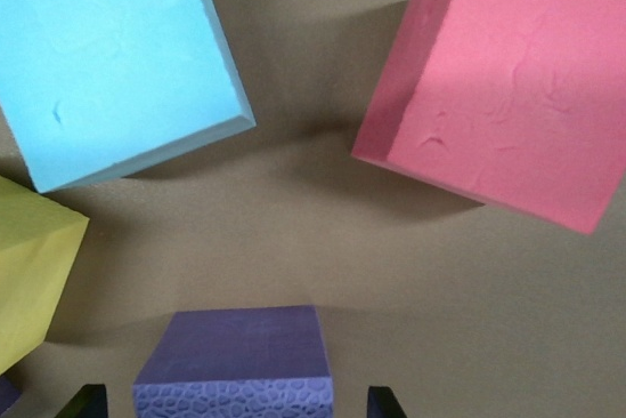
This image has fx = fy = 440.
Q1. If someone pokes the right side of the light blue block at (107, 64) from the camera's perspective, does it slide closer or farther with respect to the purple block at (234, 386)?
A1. Farther

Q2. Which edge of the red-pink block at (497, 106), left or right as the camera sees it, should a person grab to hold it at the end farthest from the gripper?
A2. Right

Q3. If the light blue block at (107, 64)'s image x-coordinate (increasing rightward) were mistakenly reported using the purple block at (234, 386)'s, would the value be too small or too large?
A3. Too large

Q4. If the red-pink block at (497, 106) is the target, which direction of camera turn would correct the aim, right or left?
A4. Right

